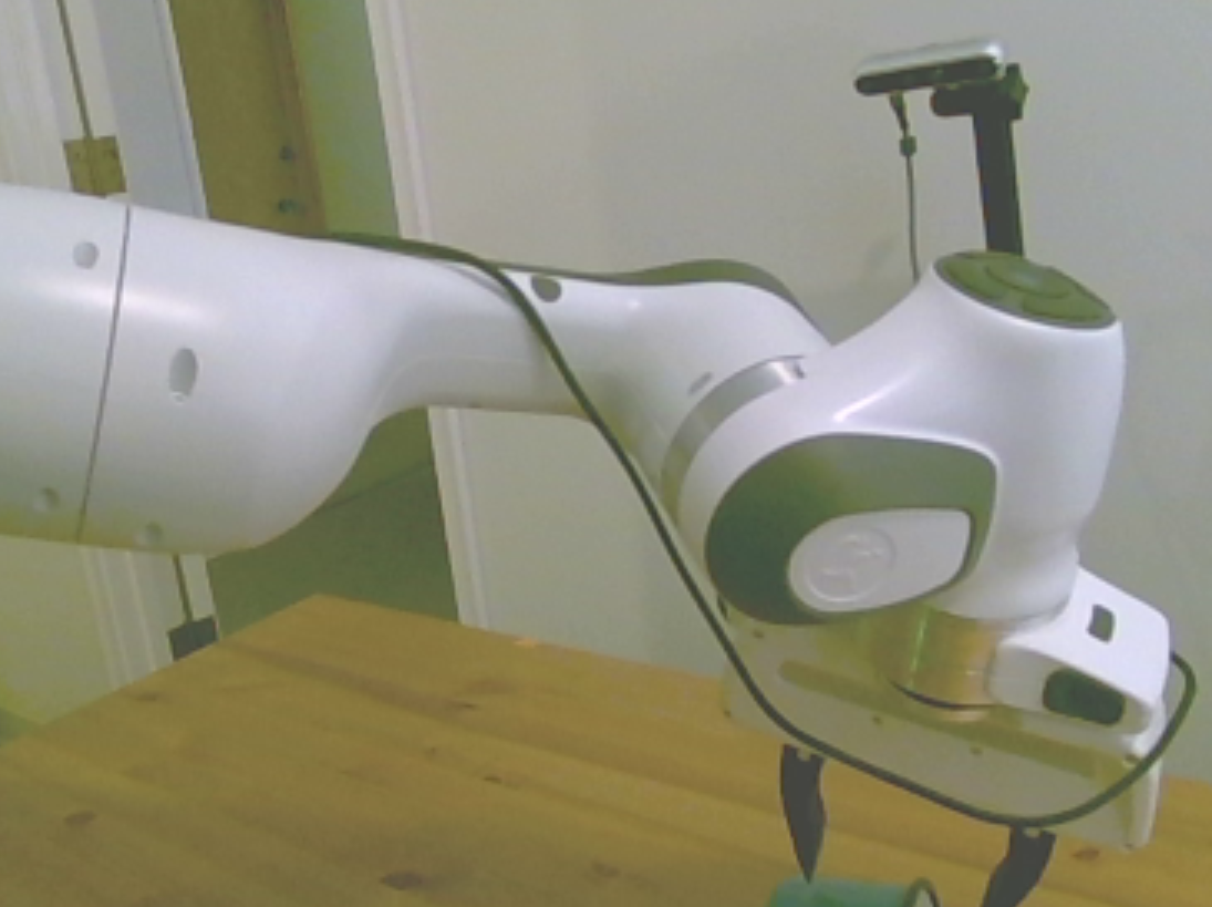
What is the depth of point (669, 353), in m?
0.526
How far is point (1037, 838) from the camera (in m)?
0.596
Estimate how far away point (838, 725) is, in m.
0.610
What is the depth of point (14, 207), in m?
0.376
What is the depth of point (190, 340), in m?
0.369
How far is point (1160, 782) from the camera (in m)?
0.537
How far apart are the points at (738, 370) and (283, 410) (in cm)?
19.0
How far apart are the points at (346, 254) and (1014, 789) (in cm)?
37.8
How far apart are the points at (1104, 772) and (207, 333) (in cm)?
42.0
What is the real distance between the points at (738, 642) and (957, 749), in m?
0.107
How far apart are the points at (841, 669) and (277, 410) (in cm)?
32.7
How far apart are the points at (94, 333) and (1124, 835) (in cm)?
47.3
